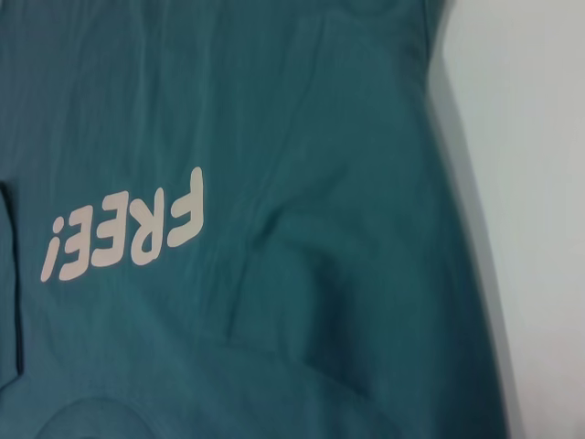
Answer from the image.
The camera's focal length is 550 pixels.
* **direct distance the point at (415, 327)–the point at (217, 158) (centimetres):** 17.0
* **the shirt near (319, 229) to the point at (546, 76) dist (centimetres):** 12.1
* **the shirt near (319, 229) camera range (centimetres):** 27.7
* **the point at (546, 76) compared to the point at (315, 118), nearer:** point at (546, 76)
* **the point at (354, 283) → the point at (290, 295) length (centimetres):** 3.8
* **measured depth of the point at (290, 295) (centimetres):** 27.7
